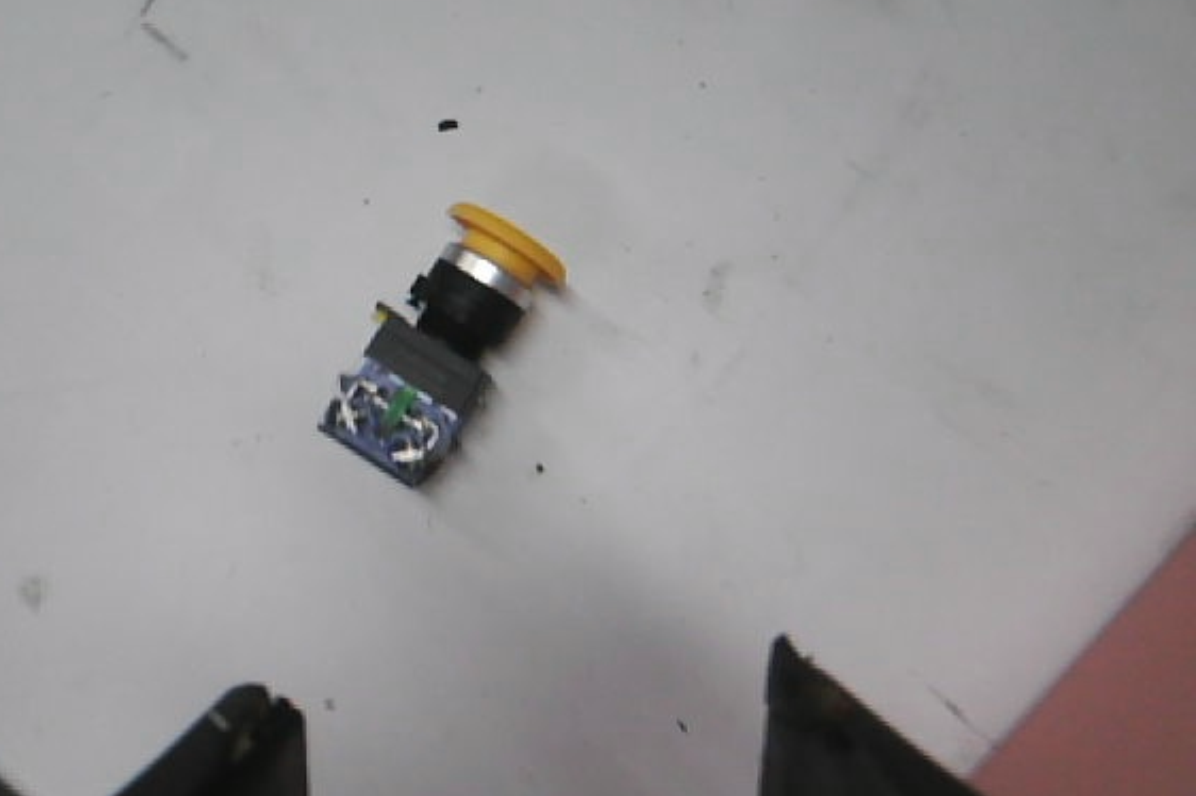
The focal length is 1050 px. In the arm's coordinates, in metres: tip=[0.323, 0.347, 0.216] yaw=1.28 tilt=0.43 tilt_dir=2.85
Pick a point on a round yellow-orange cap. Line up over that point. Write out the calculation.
Round yellow-orange cap: at (488, 233)
Spot straight below the gripper: (531, 620)
Offset right in the picture: about -0.009 m
Offset up in the picture: about 0.106 m
Picture right, in the arm's axes = (cos(yaw), sin(yaw)) = (cos(1.28), sin(1.28)) = (0.287, 0.958)
Picture up, in the arm's axes = (-sin(yaw), cos(yaw)) = (-0.958, 0.287)
Move = offset right * picture right + offset up * picture up = -0.009 * (0.287, 0.958) + 0.106 * (-0.958, 0.287) = (-0.104, 0.022) m
New position = tip + move = (0.323, 0.347) + (-0.104, 0.022) = (0.219, 0.369) m
Distance to move = sqrt((-0.104)^2 + 0.022^2) = 0.106 m
Already lined up (within 0.02 m)? 0.106 >= 0.02, so no
